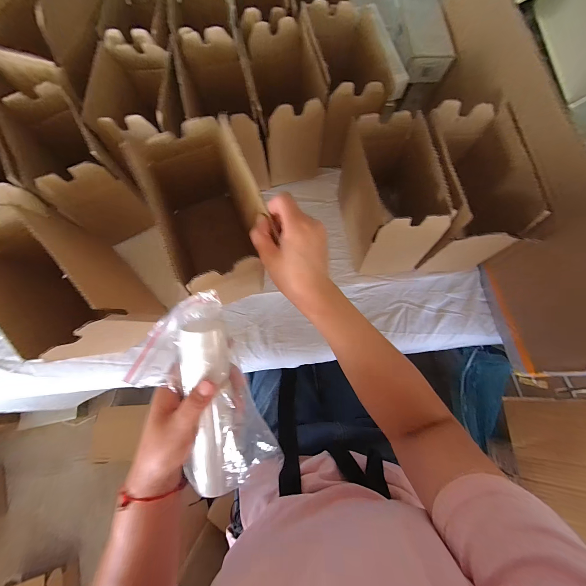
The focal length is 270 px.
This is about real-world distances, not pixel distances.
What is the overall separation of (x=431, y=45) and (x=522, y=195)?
0.347 meters

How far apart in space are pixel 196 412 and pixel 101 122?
1.396 feet

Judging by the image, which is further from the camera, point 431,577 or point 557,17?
point 557,17

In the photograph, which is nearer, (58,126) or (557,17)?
(557,17)

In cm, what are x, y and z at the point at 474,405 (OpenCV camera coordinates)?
(48.6, 30.2, 71.6)

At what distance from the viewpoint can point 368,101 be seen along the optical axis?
41.0 centimetres

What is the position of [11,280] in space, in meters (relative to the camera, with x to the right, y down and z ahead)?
(-0.375, -0.016, 0.356)

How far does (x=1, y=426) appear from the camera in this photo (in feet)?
3.460

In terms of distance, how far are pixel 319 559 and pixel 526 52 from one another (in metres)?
0.606

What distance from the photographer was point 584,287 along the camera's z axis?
28.0cm

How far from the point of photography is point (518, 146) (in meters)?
0.353

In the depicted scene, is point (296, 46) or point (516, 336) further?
point (296, 46)

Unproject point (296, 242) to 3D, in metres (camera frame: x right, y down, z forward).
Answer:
(0.004, -0.050, 0.260)

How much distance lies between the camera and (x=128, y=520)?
255 millimetres

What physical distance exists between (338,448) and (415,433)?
18.6 cm

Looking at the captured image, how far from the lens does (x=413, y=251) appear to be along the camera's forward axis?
0.414 m

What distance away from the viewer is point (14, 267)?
377 mm

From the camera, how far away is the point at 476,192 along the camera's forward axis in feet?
1.449

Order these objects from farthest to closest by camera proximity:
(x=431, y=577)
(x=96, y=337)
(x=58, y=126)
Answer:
(x=58, y=126) → (x=96, y=337) → (x=431, y=577)

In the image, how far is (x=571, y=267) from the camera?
29.0 cm

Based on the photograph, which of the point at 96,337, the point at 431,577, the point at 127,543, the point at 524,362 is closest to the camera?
the point at 431,577

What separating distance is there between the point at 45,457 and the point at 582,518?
5.291 feet

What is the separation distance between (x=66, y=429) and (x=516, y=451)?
1492 mm
